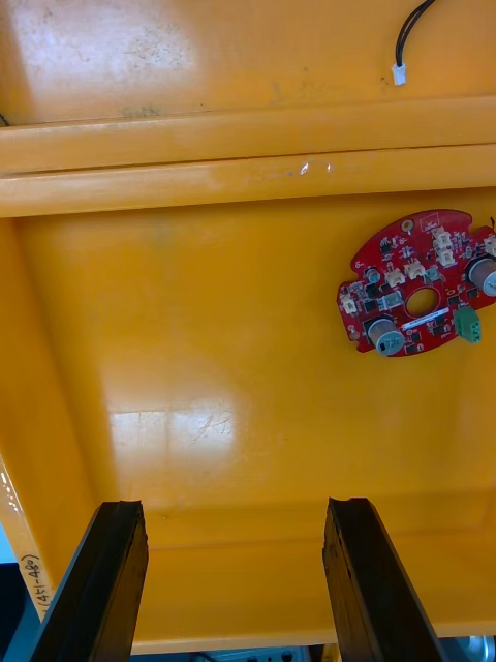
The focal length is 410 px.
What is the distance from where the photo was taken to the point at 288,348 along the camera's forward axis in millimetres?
253

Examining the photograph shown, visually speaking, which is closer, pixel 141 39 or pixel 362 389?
pixel 141 39

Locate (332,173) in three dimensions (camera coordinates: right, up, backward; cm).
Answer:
(3.5, 5.5, -15.0)

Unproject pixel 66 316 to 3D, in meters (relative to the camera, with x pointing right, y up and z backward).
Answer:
(-0.102, 0.003, -0.242)

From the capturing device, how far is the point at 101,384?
0.262 m

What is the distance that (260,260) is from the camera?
23.0 cm

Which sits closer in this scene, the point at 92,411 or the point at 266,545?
the point at 92,411

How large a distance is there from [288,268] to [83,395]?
6.12 inches

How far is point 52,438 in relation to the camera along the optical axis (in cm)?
25.2

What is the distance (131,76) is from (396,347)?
0.640 ft

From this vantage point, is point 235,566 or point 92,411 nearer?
point 92,411

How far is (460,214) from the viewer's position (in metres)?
0.211

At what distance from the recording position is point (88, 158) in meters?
0.147

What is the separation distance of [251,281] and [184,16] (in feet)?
0.433

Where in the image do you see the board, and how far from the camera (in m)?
(417, 298), 0.233 m

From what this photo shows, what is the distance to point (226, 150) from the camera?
147 mm

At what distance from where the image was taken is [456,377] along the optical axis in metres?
0.265

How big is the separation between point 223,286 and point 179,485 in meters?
0.158
